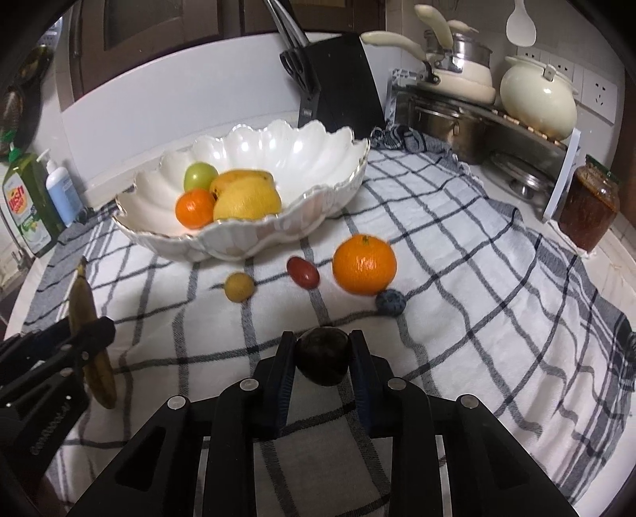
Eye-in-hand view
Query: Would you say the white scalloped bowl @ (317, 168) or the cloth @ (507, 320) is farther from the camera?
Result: The white scalloped bowl
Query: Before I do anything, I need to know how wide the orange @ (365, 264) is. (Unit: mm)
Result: 46 millimetres
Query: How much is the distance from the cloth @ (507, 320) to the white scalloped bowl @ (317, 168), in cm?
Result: 28.2 centimetres
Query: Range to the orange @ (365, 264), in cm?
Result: 16.5 centimetres
